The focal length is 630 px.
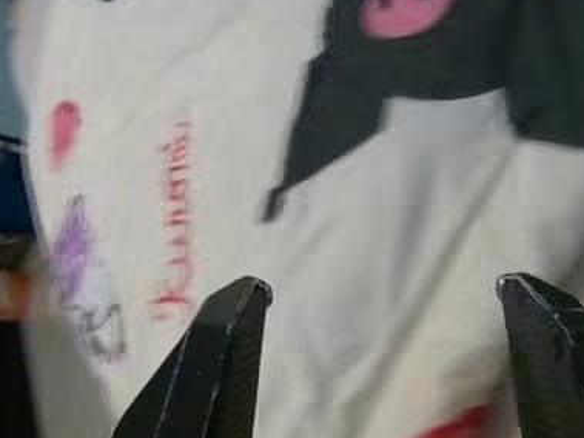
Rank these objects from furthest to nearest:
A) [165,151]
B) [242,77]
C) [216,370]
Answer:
[165,151] → [242,77] → [216,370]

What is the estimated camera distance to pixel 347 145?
0.28m

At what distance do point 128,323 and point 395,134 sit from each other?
257mm

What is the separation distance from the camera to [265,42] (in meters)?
0.36

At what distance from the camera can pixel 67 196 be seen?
23.08 inches

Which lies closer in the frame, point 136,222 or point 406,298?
point 406,298

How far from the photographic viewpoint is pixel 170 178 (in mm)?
422

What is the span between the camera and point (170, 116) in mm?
444

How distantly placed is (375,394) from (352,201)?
8.0 cm

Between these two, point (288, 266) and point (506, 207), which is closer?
point (506, 207)

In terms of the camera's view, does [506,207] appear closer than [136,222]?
Yes

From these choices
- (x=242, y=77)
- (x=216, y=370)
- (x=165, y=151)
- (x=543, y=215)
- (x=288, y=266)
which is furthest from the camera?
(x=165, y=151)

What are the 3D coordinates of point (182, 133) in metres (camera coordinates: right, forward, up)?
(-0.071, 0.422, 0.055)

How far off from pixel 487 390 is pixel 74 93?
509 millimetres

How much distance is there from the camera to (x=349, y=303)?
10.33 inches

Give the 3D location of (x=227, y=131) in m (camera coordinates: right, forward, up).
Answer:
(-0.037, 0.370, 0.050)

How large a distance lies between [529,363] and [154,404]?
0.06 m

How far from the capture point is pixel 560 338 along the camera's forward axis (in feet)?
0.27

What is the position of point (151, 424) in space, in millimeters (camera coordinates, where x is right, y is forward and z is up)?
(-16, 74, -24)

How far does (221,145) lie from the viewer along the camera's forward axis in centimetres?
37.4

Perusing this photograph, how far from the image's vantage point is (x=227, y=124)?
1.224 feet

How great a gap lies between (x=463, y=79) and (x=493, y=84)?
0.01 m

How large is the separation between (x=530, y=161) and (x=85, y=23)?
1.683 ft
